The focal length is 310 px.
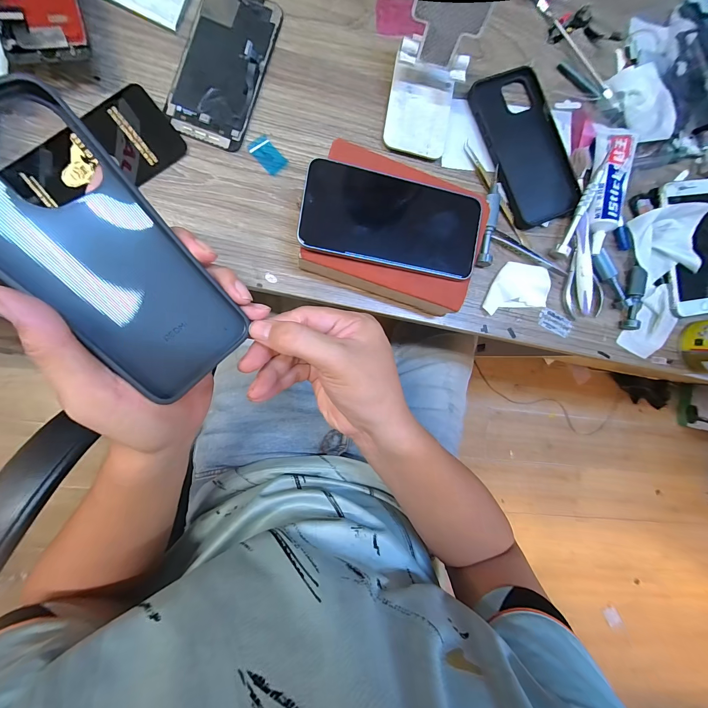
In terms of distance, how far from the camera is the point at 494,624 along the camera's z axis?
259 mm

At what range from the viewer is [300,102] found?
0.32m

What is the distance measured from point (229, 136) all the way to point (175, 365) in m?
0.24

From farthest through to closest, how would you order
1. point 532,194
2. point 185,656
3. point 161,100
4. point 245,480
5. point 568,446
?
point 568,446, point 245,480, point 532,194, point 161,100, point 185,656

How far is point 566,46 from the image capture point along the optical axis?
14.23 inches

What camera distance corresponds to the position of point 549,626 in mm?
256

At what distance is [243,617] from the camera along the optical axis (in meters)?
0.22

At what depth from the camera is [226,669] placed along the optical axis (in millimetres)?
188

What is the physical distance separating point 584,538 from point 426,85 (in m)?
1.47

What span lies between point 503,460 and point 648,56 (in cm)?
109.7

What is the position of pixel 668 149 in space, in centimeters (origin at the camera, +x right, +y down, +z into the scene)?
(37.7, -24.6, 37.1)

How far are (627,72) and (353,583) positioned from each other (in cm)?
60.5

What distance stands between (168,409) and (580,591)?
163.3cm

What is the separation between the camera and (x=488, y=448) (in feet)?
3.75

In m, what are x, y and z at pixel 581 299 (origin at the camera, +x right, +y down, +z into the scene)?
(0.256, -0.062, 0.350)

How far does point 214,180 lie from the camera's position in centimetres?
30.2

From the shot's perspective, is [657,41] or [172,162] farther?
[657,41]

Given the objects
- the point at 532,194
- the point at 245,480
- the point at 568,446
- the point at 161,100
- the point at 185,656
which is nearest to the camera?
the point at 185,656

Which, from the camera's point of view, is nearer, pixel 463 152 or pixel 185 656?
pixel 185 656

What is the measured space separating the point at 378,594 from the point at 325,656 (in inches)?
3.09

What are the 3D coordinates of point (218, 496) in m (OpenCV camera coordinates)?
(-0.173, 0.182, 0.396)

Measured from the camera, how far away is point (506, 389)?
47.02 inches
